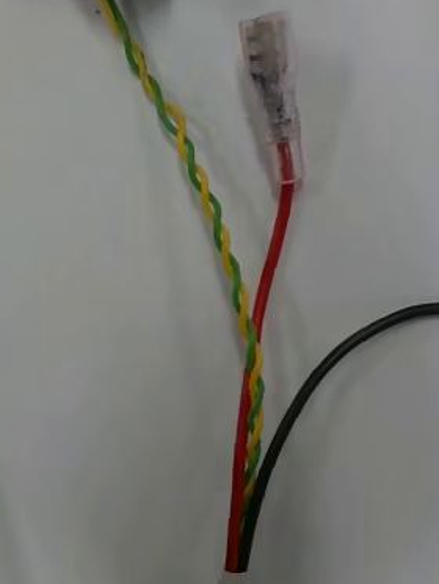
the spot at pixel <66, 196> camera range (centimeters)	11
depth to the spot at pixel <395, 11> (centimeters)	10
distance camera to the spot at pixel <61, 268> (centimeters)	11
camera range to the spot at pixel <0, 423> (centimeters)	11
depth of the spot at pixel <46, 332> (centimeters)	11
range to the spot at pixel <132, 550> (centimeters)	11
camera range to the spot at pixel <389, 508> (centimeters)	10
